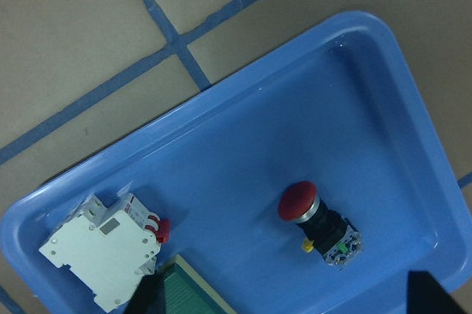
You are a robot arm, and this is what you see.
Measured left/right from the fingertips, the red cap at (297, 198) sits 2.2 centimeters to the right.
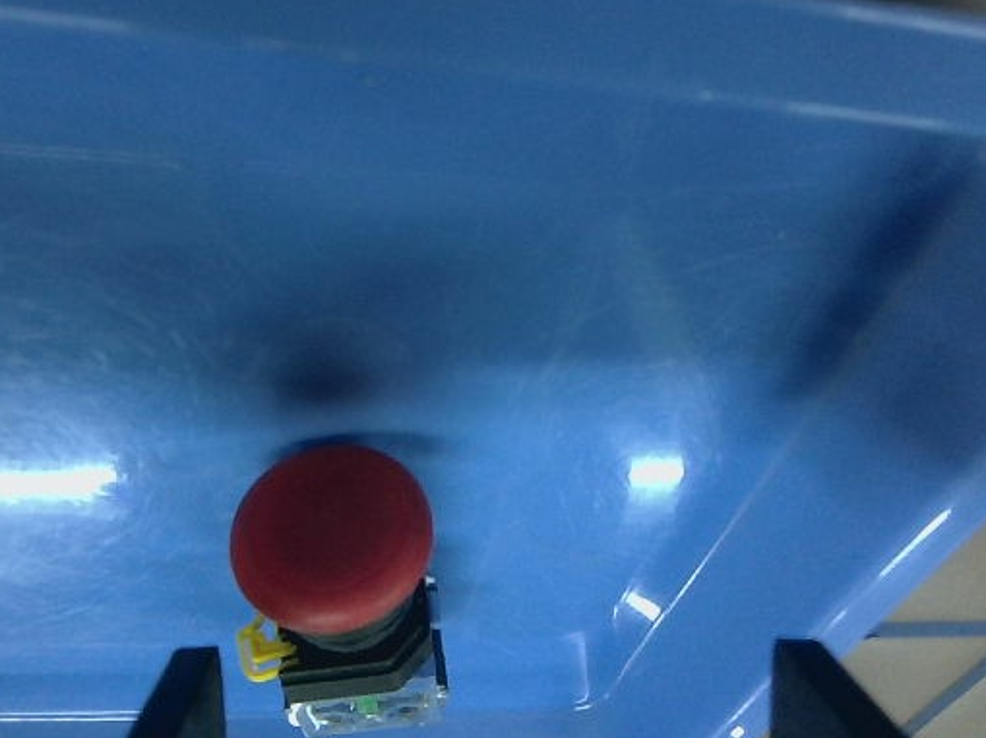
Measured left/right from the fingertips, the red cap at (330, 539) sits 2.8 centimeters to the left.
